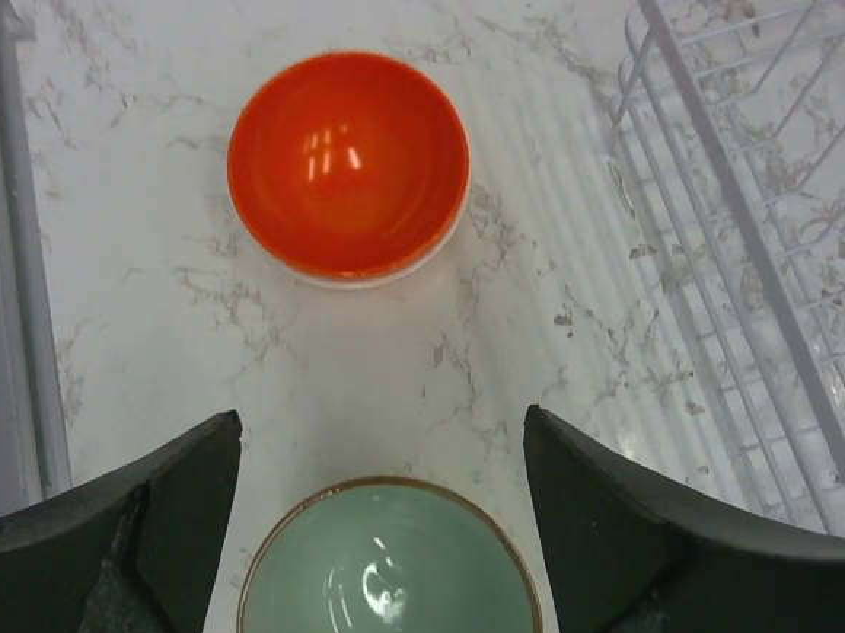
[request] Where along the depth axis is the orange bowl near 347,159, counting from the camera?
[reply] 29.5 cm.
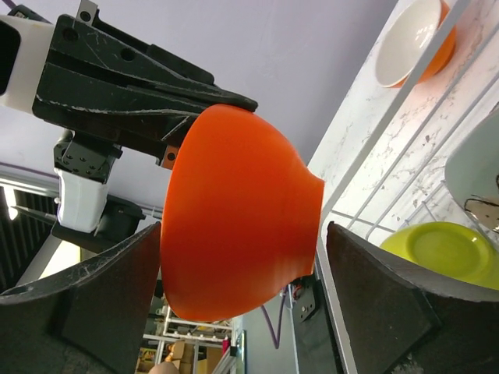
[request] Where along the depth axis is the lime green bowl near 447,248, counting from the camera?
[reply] 21.1 cm.
